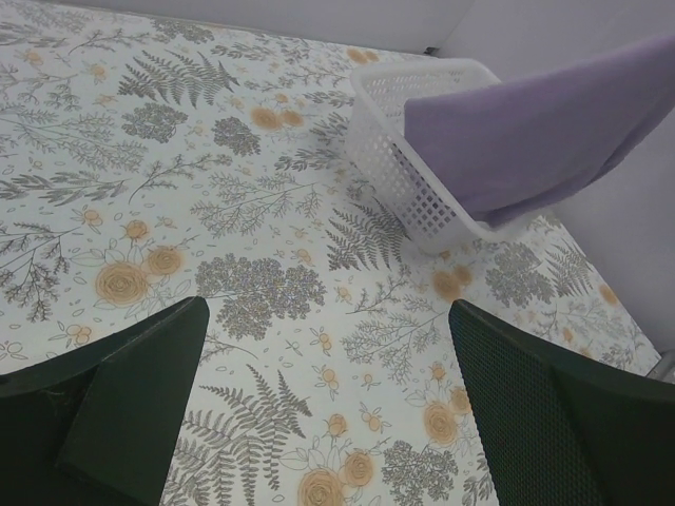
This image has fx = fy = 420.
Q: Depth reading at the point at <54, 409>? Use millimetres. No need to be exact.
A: Approximately 69 millimeters
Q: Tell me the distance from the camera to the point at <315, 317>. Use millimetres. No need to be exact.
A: Approximately 411 millimeters
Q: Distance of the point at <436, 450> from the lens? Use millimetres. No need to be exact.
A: Approximately 394 millimeters
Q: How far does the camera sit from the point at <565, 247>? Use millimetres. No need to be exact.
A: Approximately 707 millimeters
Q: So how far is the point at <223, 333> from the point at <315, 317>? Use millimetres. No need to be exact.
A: Approximately 95 millimeters
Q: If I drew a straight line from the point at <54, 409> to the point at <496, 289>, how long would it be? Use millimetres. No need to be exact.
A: Approximately 565 millimeters
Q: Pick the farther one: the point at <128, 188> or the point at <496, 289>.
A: The point at <496, 289>
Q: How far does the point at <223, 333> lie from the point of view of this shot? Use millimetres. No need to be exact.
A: Approximately 360 millimeters
